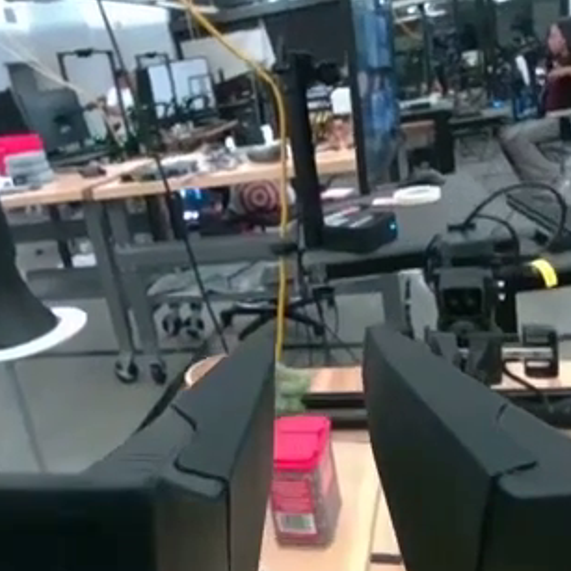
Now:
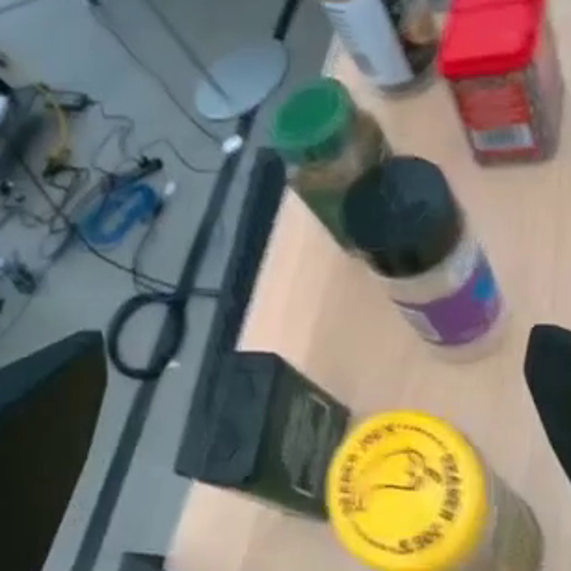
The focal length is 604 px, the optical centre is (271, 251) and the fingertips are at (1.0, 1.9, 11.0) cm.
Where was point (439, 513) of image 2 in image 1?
out of view
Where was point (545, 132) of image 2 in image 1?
[324, 524]
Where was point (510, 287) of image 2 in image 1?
out of view
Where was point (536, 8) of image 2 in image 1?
[322, 439]
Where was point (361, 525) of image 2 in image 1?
out of view
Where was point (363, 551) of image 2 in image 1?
out of view
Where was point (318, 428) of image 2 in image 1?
out of view
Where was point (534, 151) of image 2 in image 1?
[316, 537]
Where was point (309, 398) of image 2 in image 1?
out of view
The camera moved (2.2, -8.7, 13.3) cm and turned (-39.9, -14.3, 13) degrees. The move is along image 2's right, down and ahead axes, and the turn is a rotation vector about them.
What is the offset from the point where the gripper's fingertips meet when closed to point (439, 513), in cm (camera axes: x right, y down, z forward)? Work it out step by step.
Same point in image 1: out of view, so can't triangulate
Depth by eye ~ 16.8 cm
Right of the camera = (x - centre x) * depth / focal length = (439 - 271) * 16.8 / 604 = 4.7 cm
Down from the camera = (y - centre y) * depth / focal length = (513 - 251) * 16.8 / 604 = 7.3 cm
Offset = (right, down, depth) - fingertips = (4.7, 7.3, 16.8) - (1.0, 1.9, 11.0) = (3.7, 5.4, 5.8) cm
Would the fingertips close on that exact spot? no
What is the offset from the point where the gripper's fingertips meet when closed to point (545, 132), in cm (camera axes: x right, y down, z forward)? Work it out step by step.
Same point in image 1: (324, 524)
Lens distortion: small
Corrected for the turn = (324, 524) rotated by (39.9, 14.3, -13) degrees = (494, 49)
Parallax in y = 49 - 132 = -83 px
Pixels from centre = 49 - 251 = -202 px
Depth = (focal length * move down - pixels from centre * move ahead) / parallax = (604 * (-8.7) - (-202) * 13.3) / (-83) = (-5254.8 - (-2686.6)) / (-83) = -2568.2 / (-83) = 30.9 cm
Right of the camera = (x - centre x) * depth / focal length = (545 - 271) * 30.9 / 604 = 14.0 cm
Down from the camera = (y - centre y) * depth / focal length = (132 - 251) * 30.9 / 604 = -6.1 cm
Offset = (right, down, depth) - fingertips = (14.0, -6.1, 30.9) - (1.0, 1.9, 11.0) = (13.0, -8.0, 19.9) cm
Would the fingertips close on that exact spot? no
